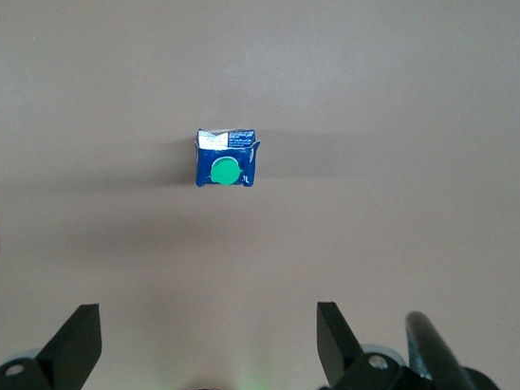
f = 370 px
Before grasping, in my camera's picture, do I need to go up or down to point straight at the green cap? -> Up
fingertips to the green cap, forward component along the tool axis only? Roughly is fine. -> About 27 cm
